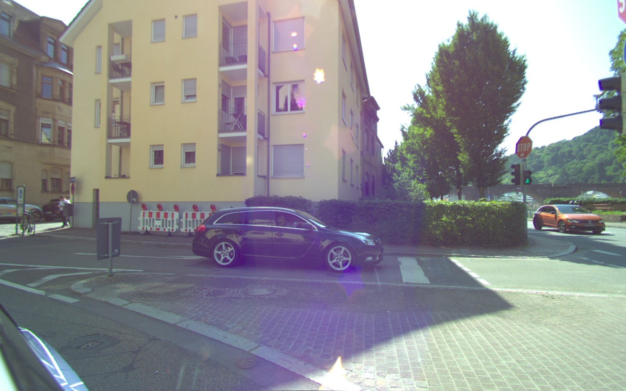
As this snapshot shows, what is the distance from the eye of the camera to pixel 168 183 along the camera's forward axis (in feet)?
46.7

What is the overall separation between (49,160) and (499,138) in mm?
30097

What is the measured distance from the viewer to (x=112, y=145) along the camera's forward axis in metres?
15.8

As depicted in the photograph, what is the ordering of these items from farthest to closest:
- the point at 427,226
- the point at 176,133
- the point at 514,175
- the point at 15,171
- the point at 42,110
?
the point at 42,110
the point at 15,171
the point at 176,133
the point at 514,175
the point at 427,226

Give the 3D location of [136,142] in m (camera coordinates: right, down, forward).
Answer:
(-7.79, -2.28, 14.71)

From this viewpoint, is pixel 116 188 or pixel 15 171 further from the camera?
pixel 15 171

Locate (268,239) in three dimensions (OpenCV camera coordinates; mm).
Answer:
(-918, 1019, 7479)

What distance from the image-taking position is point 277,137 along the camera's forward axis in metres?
14.4

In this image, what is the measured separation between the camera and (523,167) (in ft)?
42.5

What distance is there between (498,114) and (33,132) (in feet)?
100

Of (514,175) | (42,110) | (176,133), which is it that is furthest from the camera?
(42,110)

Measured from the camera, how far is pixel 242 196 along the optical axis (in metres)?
13.3

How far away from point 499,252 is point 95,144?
62.1 ft

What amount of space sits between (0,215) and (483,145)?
87.1 feet

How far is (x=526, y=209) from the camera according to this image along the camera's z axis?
1181 cm

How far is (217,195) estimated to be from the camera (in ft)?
44.7

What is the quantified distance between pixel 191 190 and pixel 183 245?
10.7 ft

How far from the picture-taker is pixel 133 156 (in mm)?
14698

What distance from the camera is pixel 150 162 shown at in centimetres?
1459

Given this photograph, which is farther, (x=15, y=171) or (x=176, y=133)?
(x=15, y=171)

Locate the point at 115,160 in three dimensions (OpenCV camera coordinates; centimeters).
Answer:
(-981, -166, 1658)

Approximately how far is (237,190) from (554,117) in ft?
42.4
